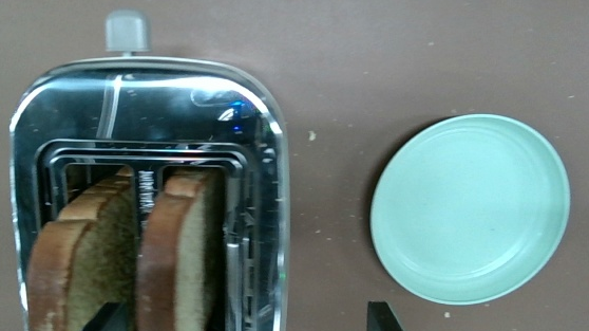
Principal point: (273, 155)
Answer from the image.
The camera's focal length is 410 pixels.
Q: Position of the toaster w.r.t. the fingertips, camera axes x forward, y left, z up, in millimeters.
A: (50, 54, 84)
Q: In the camera frame (x forward, y left, z up), what are the coordinates of the slice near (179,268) if the origin is placed at the point where the gripper's fingertips meet? Use millimeters.
A: (32, 34, 8)
